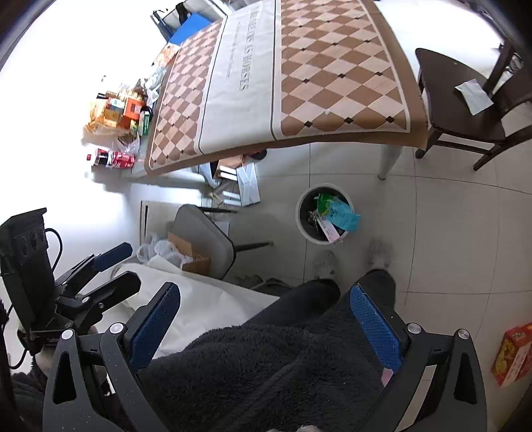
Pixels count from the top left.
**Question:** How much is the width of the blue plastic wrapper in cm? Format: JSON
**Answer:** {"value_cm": 9.8}

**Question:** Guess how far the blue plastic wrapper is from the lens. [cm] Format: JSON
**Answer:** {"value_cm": 80.0}

